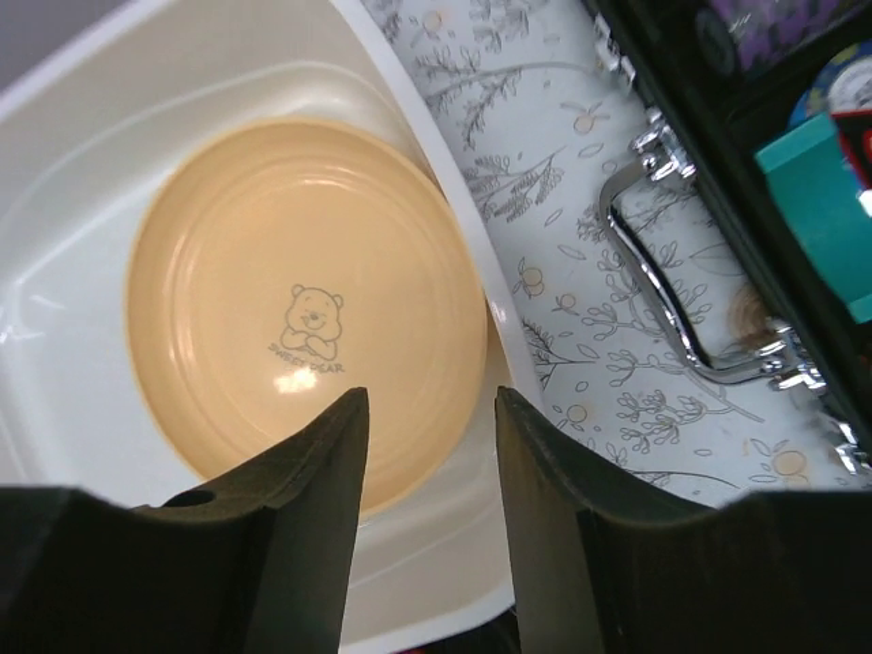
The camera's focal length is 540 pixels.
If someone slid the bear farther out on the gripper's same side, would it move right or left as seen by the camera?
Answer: left
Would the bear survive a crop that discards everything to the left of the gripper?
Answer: no
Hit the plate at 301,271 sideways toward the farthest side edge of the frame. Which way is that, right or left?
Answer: right
